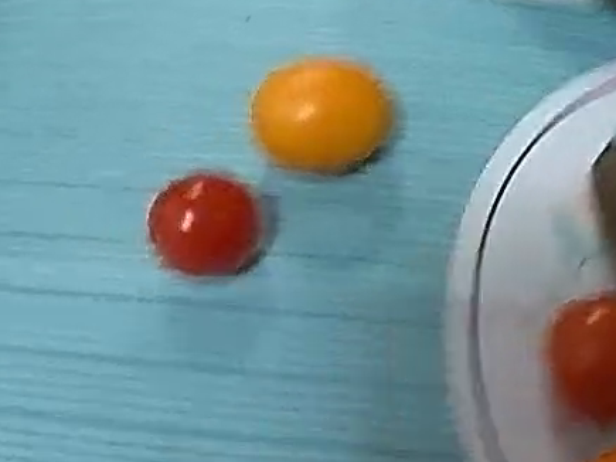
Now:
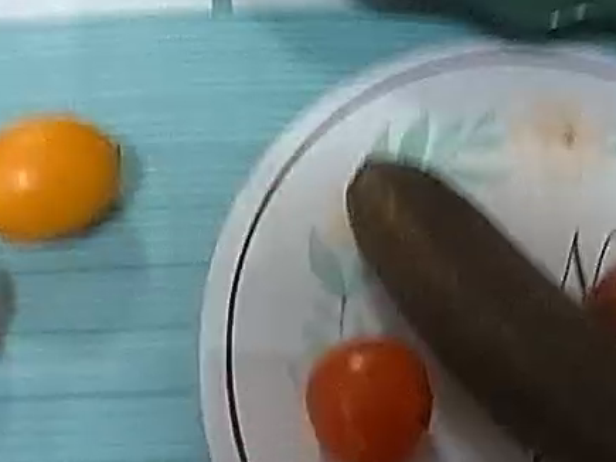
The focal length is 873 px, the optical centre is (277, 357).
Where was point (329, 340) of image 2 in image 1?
[566, 297]
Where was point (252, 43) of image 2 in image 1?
[504, 25]
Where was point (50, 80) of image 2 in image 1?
[318, 31]
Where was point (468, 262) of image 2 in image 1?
out of view
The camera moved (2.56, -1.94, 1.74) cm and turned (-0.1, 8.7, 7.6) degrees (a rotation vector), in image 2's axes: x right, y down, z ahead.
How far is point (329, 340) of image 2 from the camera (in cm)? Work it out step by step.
Same point in image 1: (566, 297)
Lens distortion: too large to triangulate
Depth ≈ 21.1 cm
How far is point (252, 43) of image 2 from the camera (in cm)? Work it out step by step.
Same point in image 1: (504, 25)
Lens distortion: too large to triangulate
Depth ≈ 24.3 cm
